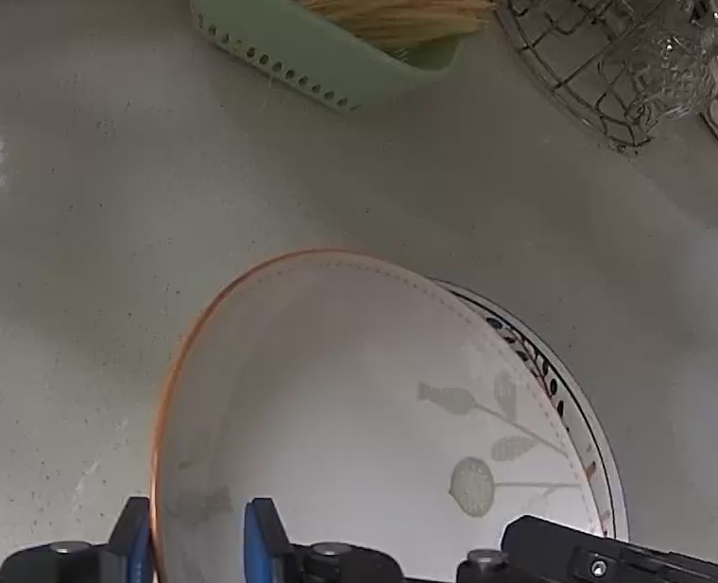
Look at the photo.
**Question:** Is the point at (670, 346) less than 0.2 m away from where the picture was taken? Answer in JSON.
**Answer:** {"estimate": false}

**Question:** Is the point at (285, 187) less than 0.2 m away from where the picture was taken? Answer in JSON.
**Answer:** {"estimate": false}

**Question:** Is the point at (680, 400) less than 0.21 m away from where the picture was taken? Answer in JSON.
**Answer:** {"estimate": false}

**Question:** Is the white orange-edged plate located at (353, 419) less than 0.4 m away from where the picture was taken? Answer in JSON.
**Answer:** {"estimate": true}

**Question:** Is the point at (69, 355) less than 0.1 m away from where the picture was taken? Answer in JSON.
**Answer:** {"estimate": false}

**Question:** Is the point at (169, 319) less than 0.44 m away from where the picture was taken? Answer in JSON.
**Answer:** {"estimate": true}

